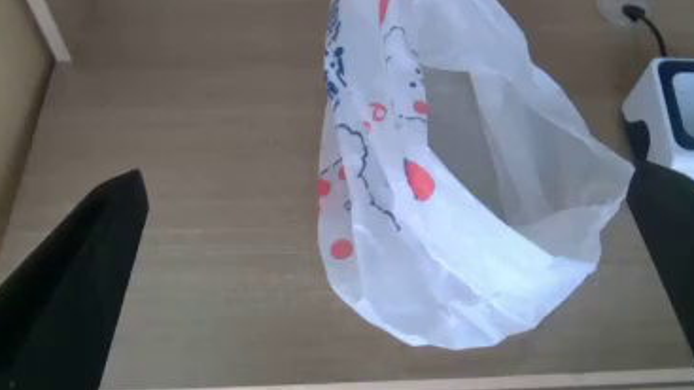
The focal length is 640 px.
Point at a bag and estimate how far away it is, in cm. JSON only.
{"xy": [460, 243], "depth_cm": 38.8}
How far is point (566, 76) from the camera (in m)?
0.599
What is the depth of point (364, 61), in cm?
44.5
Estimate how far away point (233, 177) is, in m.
0.535
